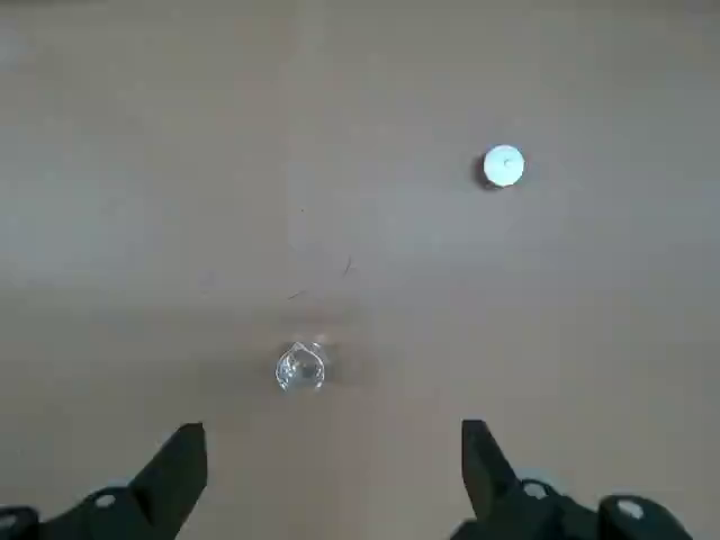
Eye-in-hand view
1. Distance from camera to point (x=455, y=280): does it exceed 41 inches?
no
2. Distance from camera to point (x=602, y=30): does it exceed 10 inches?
yes
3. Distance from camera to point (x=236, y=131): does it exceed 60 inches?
no
